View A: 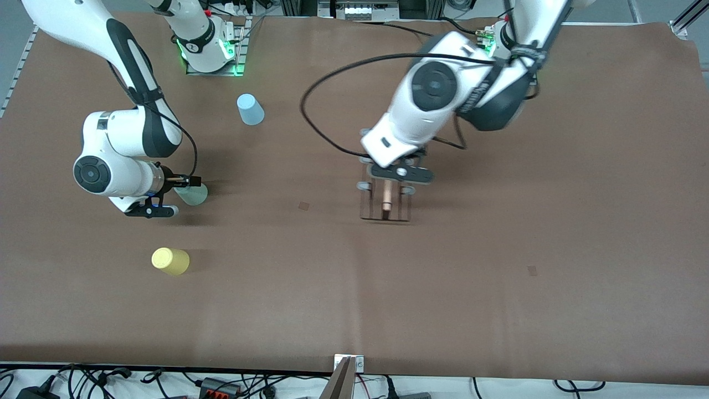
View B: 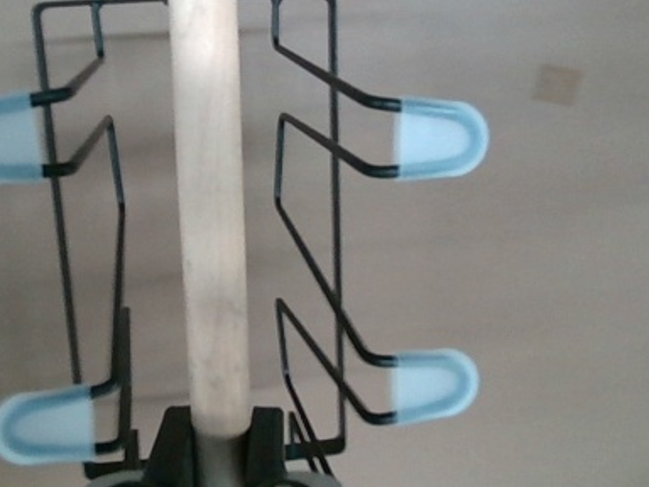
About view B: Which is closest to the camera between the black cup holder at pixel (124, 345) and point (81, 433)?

point (81, 433)

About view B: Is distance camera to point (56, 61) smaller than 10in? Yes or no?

no

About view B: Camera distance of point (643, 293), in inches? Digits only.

19.6

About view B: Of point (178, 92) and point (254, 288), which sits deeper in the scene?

point (254, 288)

